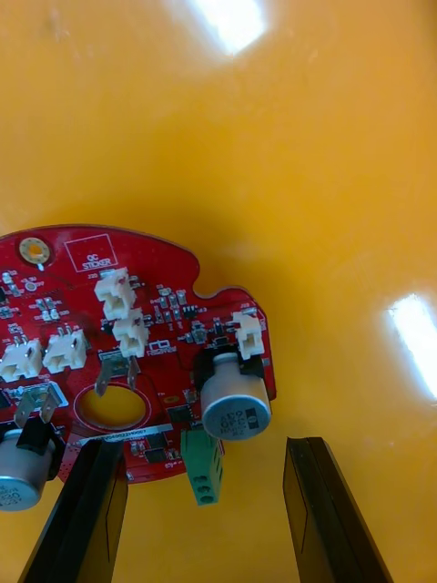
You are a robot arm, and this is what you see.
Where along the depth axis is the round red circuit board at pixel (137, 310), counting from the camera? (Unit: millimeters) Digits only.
82
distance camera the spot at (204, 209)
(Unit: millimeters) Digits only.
88
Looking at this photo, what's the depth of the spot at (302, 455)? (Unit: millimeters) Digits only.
92
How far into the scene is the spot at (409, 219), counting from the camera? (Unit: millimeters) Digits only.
90
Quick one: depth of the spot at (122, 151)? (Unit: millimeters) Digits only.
82
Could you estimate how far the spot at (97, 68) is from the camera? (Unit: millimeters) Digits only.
76
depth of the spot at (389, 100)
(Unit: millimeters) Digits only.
80
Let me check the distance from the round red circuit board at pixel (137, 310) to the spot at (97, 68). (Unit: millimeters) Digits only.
53
